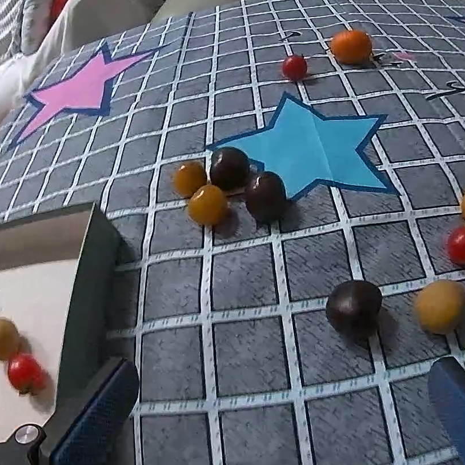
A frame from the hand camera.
Please check if the round dark purple-brown fruit seen at <354, 304>'s width goes beyond 1 cm. Reply YES or NO. YES
Please tell me the depth of the round dark purple-brown fruit seen at <354, 304> as seen from the camera. Report lengths in centimeters. No need to be exact. 15 cm
